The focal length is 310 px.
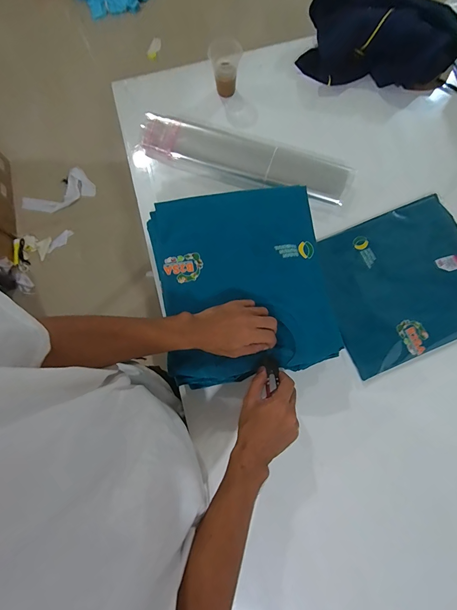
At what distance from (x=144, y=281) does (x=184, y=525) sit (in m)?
1.346

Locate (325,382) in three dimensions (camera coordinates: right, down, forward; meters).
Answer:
(0.186, 0.149, 0.589)

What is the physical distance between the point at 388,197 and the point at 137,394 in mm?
628

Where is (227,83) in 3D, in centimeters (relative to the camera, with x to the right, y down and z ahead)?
(-0.2, -49.1, 68.3)

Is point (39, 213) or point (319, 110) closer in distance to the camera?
point (319, 110)

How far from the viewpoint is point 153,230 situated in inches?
23.04

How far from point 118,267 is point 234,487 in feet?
4.627

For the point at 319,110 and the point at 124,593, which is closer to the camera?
the point at 124,593

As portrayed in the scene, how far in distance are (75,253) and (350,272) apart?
4.955ft

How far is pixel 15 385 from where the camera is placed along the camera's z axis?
259 millimetres

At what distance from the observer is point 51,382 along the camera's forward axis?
29.4 cm

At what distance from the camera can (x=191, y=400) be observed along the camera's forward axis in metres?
0.577

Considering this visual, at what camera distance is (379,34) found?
0.650 m

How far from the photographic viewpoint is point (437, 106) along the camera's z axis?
0.706 meters

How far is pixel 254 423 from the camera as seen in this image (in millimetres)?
445

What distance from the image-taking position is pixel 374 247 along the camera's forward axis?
631 mm

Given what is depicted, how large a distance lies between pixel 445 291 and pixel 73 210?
1.715 meters

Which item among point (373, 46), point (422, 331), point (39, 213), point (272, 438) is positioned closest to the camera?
point (272, 438)

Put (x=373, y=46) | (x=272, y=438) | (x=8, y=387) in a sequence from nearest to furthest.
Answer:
(x=8, y=387), (x=272, y=438), (x=373, y=46)

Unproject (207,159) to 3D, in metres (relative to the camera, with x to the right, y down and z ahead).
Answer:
(-0.045, -0.313, 0.667)

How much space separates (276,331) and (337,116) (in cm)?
53.1

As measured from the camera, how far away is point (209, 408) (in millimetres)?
576
